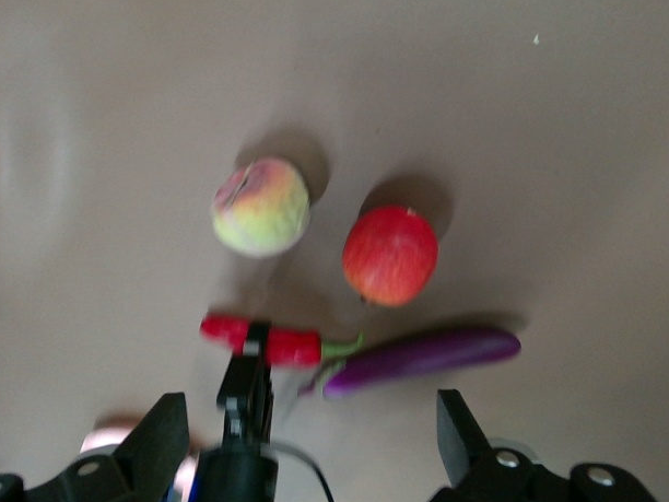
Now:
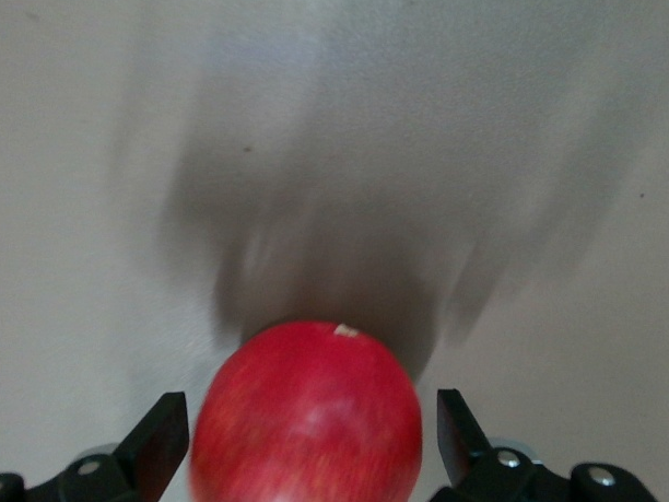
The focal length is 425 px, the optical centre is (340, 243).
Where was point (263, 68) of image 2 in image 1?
[391, 99]
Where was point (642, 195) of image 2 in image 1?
[555, 171]
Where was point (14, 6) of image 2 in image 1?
[290, 64]
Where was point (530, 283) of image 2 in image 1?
[496, 204]
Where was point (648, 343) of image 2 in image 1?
[549, 238]
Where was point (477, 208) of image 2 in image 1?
[476, 168]
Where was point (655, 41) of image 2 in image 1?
[569, 105]
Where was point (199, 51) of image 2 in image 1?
[364, 89]
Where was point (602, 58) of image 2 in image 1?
[544, 110]
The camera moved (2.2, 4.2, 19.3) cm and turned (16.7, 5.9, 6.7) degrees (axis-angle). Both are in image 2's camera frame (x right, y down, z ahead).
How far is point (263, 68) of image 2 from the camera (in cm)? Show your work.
Same point in image 1: (391, 99)
Lens distortion: small
With the camera's turn undone = (391, 99) rotated by (-16.7, -5.9, -6.7) degrees = (336, 226)
Disparity in y = 226 - 68 = 158 px
Pixels from centre = 226 - 243 = -17 px
Depth = (focal length · move down - pixels from centre · move ahead) / disparity = (425 · 4.2 - (-17) · 19.3) / 158 = (1785 - (-328.1)) / 158 = 2113.1 / 158 = 13.4 cm
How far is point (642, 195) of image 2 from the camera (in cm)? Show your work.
Same point in image 1: (555, 171)
Lens distortion: small
With the camera's turn undone = (555, 171) rotated by (-16.7, -5.9, -6.7) degrees = (498, 275)
Disparity in x = 498 - 642 = -144 px
Pixels from centre = 498 - 340 = 158 px
Depth = (focal length · move right - pixels from centre · move ahead) / disparity = (425 · 2.2 - 158 · 19.3) / (-144) = (935 - 3049.4) / (-144) = -2114.4 / (-144) = 14.7 cm
